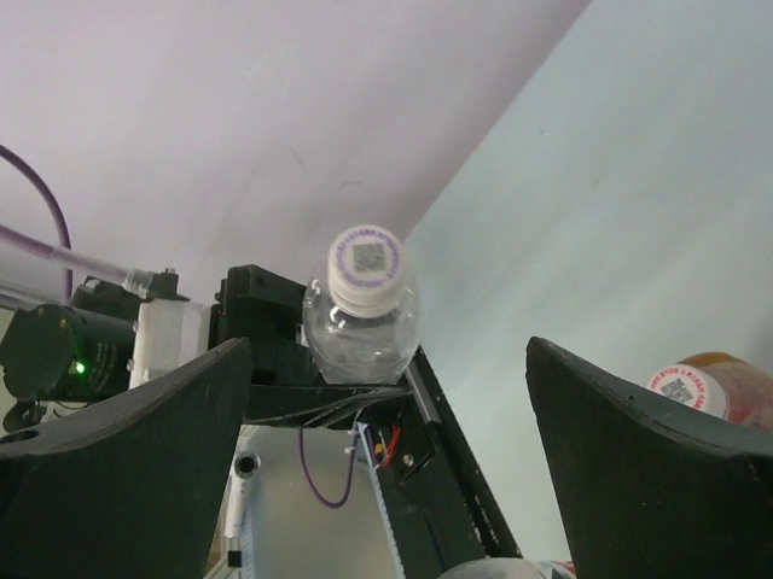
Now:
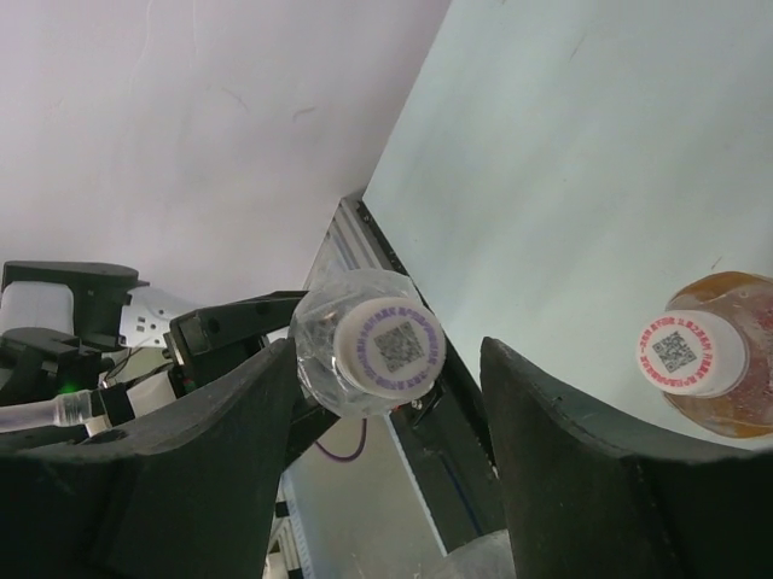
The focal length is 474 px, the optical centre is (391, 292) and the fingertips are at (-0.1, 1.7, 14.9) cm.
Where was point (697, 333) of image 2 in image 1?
[694, 380]
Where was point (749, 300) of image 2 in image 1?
[729, 372]
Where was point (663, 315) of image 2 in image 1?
[670, 366]
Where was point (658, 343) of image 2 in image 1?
[665, 386]
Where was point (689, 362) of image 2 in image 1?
[687, 400]
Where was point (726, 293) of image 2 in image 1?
[713, 364]
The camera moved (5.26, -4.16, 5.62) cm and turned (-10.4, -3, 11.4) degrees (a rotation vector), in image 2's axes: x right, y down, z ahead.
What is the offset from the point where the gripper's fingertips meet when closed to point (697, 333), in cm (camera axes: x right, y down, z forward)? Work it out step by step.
Match in image 1: (694, 380)
Lens distortion: small
With the camera's turn undone = (694, 380) rotated by (10.4, 3, -11.4) degrees = (732, 229)
Parallax in y = 229 − 333 = -104 px
Pixels from centre = 229 − 292 = -63 px
Depth = (focal length × move down − pixels from centre × move ahead) ÷ parallax = (474 × (-4.16) − (-63) × 5.62) ÷ (-104) = (-1971.84 − (-354.06)) ÷ (-104) = -1617.78 ÷ (-104) = 15.6 cm
Right of the camera = (x − centre x) × depth ÷ focal length = (697 − 391) × 15.6 ÷ 474 = 10.1 cm
Down from the camera = (y − centre y) × depth ÷ focal length = (333 − 292) × 15.6 ÷ 474 = 1.3 cm
Offset = (right, down, depth) − fingertips = (10.1, 1.3, 15.6) − (-0.1, 1.7, 14.9) = (10.2, -0.4, 0.7) cm
Is that point where the fingertips would close? no
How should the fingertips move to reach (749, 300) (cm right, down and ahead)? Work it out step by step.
Match in image 1: (729, 372)
Lens distortion: small
With the camera's turn undone = (729, 372) rotated by (10.4, 3, -11.4) degrees = (768, 214)
Parallax in y = 214 − 300 = -86 px
Pixels from centre = 214 − 292 = -78 px
Depth = (focal length × move down − pixels from centre × move ahead) ÷ parallax = (474 × (-4.16) − (-78) × 5.62) ÷ (-86) = (-1971.84 − (-438.36)) ÷ (-86) = -1533.48 ÷ (-86) = 17.8 cm
Right of the camera ≈ 13.6 cm
Down from the camera ≈ 0.3 cm
Offset = (right, down, depth) − fingertips = (13.6, 0.3, 17.8) − (-0.1, 1.7, 14.9) = (13.7, -1.4, 2.9) cm
Is that point where the fingertips would close? no
